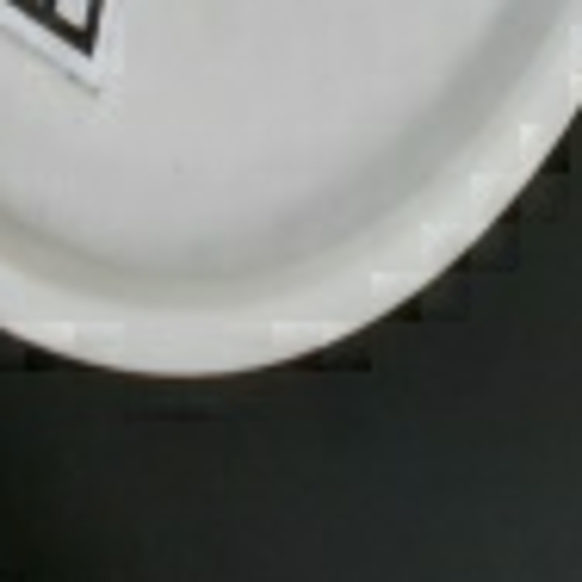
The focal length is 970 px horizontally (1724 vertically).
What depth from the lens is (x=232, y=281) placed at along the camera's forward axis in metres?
0.191

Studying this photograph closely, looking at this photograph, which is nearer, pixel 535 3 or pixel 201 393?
pixel 535 3

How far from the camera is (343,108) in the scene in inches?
7.24

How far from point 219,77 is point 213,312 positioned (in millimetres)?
25

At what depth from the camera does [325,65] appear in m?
0.183

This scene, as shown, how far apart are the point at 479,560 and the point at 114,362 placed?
7.6cm

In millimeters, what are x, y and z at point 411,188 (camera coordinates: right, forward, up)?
(22, 174, 10)

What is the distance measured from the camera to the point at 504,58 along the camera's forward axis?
176 millimetres

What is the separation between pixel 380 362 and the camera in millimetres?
196

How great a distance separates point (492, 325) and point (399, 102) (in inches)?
1.29

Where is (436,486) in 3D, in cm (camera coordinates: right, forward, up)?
(3.0, 19.9, -2.3)

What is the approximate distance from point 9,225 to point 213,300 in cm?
3.9

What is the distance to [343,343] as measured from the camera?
0.196 metres

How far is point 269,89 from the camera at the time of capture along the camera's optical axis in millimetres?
185

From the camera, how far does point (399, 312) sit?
0.635ft

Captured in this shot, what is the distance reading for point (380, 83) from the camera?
0.598ft

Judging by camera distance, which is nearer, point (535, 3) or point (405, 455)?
point (535, 3)

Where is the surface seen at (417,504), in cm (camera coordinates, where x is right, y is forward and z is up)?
(2.6, 20.0, -2.5)

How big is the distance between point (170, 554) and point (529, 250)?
0.081m

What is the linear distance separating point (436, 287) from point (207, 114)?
48 mm
